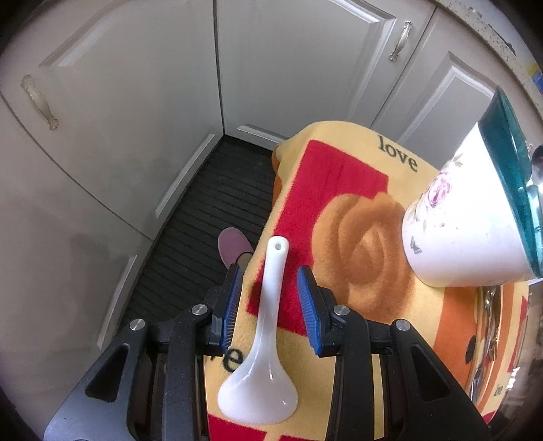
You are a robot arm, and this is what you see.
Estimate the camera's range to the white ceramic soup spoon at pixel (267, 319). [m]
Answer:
0.122 m.
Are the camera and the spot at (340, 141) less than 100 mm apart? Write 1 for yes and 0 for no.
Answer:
0
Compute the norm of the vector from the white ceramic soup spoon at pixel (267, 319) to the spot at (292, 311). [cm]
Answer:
1.9 cm.
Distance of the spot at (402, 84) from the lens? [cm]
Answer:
31.3 cm.
